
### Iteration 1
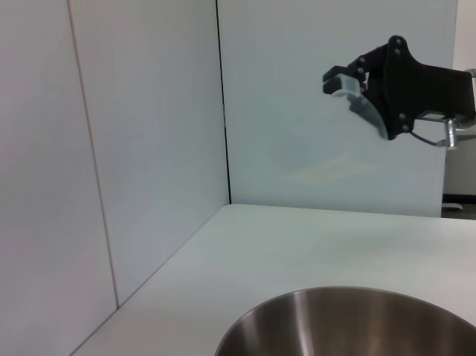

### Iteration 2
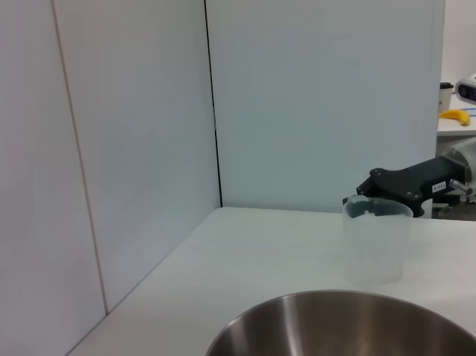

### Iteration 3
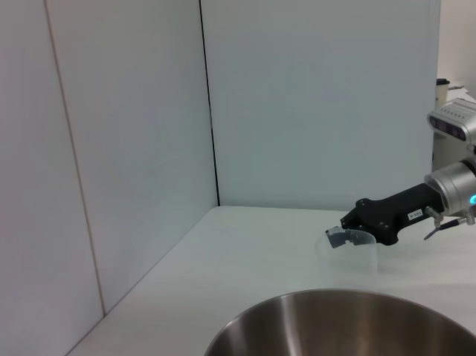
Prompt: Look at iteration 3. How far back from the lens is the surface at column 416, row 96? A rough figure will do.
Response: 73 centimeters

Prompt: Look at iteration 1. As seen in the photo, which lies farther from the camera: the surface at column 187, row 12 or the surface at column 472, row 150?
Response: the surface at column 472, row 150

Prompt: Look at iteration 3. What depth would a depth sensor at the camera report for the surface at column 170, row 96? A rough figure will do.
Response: 70 centimeters

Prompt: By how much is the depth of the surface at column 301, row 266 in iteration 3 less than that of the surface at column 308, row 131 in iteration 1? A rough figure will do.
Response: 17 centimeters

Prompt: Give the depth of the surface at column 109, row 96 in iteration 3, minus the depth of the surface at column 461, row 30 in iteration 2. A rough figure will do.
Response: -161 centimeters

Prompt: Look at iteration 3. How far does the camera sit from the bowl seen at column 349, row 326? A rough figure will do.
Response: 41 centimeters

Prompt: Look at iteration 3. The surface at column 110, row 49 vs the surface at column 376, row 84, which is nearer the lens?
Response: the surface at column 110, row 49

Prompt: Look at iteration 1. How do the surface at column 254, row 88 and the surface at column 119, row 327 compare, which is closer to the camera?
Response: the surface at column 119, row 327

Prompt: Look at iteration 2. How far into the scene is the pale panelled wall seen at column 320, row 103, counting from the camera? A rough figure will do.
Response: 79 centimeters

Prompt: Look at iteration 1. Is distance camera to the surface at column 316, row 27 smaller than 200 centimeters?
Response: yes

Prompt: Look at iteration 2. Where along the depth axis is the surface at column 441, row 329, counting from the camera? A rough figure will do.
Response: 37 centimeters

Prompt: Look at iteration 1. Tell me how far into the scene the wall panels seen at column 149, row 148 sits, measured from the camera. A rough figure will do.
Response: 62 centimeters

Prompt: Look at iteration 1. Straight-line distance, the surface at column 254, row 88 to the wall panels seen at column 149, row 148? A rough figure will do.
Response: 29 centimeters

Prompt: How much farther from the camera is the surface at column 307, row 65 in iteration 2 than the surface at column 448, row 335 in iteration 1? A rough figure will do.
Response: 40 centimeters

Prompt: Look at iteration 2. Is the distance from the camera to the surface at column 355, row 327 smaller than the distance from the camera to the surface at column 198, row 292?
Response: yes

